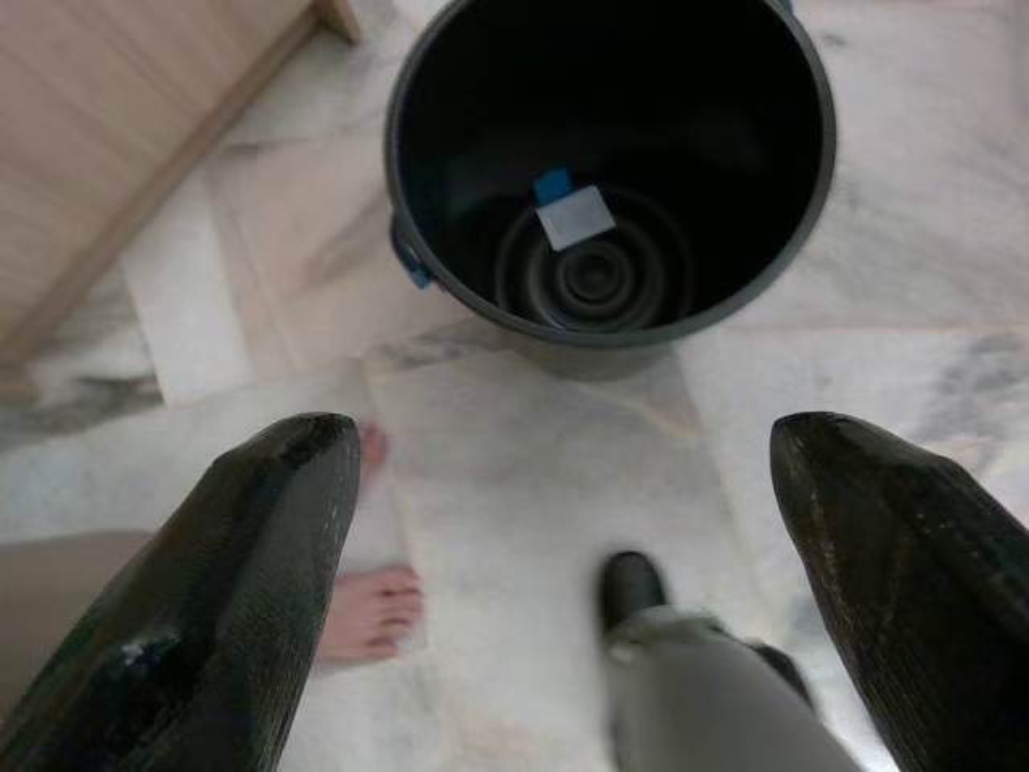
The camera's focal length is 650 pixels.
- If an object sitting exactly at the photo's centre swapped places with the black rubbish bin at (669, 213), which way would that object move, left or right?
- Right.
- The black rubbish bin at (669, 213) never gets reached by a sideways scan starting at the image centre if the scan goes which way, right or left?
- Left.
